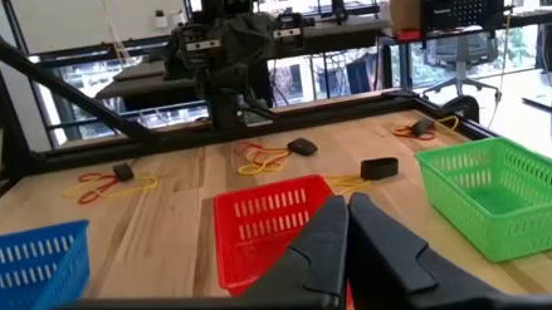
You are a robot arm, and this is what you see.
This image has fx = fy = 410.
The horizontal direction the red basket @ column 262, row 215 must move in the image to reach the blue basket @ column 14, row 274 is left.
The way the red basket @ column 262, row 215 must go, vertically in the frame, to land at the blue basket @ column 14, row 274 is down.
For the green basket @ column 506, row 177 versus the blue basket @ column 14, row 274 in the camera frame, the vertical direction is up.
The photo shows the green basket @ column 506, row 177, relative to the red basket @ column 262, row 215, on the right.
